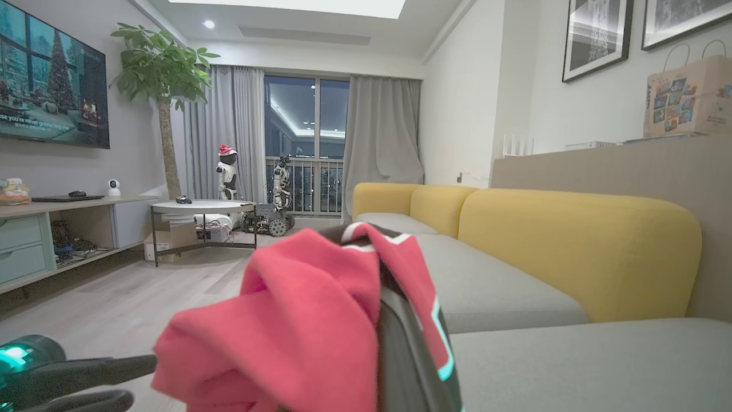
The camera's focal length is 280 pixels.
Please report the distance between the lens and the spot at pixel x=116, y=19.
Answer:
2.302m
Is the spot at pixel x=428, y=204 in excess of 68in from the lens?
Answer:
Yes
